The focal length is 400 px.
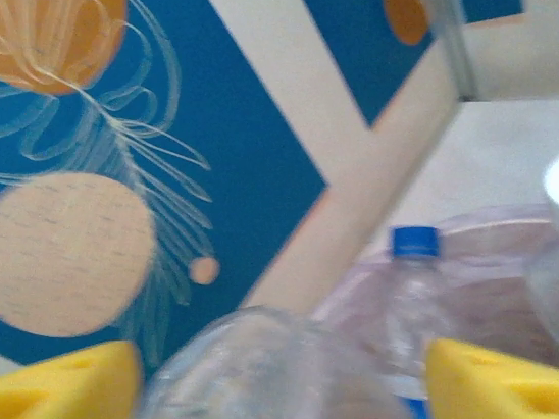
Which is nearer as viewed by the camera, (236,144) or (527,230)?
(527,230)

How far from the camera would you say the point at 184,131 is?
460 mm

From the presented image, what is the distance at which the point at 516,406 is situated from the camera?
6.2 centimetres

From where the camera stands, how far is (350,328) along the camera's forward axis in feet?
0.844

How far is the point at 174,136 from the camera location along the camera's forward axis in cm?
45.4

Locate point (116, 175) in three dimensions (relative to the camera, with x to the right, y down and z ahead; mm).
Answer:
(-172, -35, 419)

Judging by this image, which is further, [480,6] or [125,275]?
[480,6]

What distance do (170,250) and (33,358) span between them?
0.575 ft

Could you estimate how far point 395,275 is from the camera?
254 mm

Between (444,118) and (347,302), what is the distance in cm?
66.7

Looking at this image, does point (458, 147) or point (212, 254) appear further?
point (458, 147)

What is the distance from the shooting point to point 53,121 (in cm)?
37.2

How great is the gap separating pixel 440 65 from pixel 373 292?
2.173ft

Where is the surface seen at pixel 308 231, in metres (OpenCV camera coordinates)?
(0.045, 0.035, 0.621)

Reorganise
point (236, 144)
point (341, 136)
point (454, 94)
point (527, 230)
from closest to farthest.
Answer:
point (527, 230) < point (236, 144) < point (341, 136) < point (454, 94)

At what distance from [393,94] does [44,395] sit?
715mm

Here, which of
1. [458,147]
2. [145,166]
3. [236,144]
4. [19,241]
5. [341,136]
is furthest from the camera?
[458,147]

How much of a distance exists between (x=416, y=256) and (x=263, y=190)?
332mm

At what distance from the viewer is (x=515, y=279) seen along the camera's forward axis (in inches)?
10.17

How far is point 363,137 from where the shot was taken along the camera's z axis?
0.668 meters

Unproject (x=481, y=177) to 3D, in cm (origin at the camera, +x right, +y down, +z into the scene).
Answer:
(32.9, -5.1, 65.4)

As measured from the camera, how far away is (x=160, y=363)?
49.0cm

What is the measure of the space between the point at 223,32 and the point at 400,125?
38.8 centimetres
